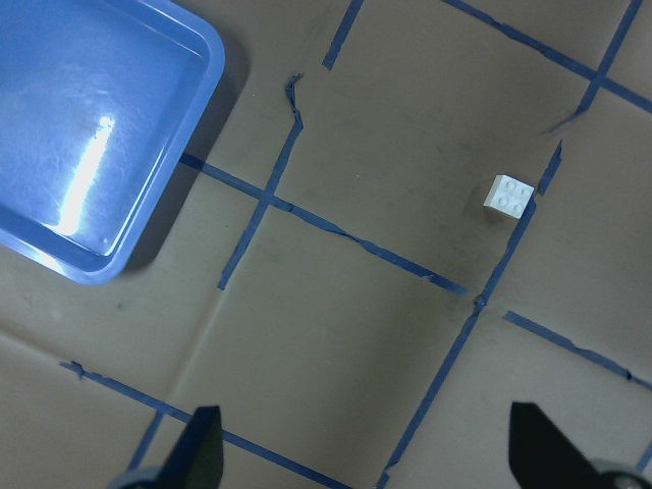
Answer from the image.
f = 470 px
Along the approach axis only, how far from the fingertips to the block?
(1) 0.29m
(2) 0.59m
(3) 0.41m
1

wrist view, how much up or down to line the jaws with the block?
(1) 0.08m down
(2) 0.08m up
2

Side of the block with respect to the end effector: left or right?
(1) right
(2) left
1

